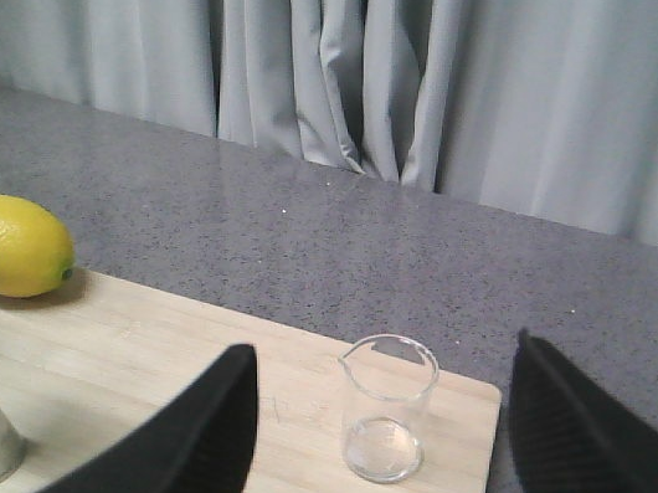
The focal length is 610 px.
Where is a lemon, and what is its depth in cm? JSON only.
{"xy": [31, 242], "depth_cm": 38.9}
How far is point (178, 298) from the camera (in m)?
0.437
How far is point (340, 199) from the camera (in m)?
0.655
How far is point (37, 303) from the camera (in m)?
0.411
